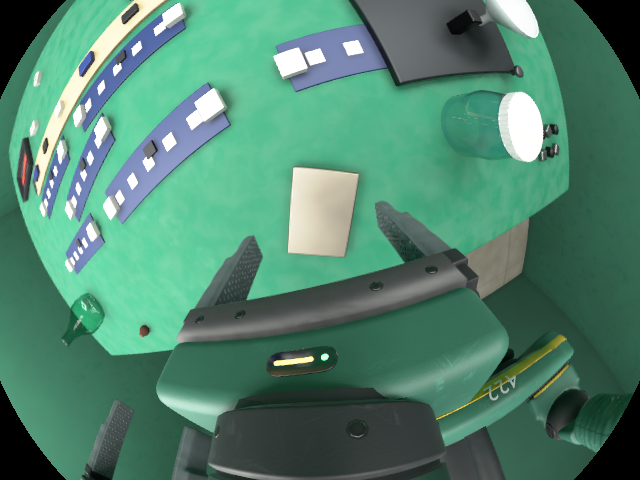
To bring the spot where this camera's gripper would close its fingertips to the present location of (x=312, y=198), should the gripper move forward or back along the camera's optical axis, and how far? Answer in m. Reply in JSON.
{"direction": "forward", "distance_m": 0.095}

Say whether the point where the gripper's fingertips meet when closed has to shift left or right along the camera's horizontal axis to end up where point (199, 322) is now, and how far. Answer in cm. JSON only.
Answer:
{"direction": "left", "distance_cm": 4.5}

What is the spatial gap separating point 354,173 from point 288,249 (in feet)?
0.476

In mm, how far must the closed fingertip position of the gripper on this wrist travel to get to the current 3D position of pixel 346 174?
120

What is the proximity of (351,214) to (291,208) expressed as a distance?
0.084 meters

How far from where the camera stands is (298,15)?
171mm

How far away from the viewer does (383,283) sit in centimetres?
6.8

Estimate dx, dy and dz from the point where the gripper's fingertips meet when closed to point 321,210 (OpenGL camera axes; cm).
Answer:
(0.6, 3.3, -10.2)

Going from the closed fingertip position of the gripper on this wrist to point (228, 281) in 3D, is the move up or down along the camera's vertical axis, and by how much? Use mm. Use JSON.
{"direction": "down", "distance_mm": 34}

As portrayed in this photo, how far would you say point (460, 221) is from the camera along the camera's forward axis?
1.039 feet

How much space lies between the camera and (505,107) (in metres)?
0.127

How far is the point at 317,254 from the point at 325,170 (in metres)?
0.125

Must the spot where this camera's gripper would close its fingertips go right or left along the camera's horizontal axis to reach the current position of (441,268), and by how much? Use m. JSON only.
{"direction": "right", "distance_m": 0.046}

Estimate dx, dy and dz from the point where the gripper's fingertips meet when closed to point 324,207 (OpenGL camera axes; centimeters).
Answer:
(1.0, 3.6, -10.1)

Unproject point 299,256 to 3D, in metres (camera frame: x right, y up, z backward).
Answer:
(-0.032, -0.026, -0.331)

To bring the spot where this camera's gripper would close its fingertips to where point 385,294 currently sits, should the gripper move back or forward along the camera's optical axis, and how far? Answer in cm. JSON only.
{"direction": "back", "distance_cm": 12.3}

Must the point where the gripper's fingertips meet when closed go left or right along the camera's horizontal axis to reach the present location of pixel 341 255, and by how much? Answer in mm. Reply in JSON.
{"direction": "right", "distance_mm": 36}

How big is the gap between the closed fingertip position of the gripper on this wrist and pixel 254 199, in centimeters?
14.6

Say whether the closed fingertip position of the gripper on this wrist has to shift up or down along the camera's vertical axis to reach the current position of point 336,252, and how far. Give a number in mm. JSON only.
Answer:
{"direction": "down", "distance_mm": 27}

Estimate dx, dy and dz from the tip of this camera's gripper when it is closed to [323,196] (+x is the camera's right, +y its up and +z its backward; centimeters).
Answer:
(0.8, 5.0, -9.4)
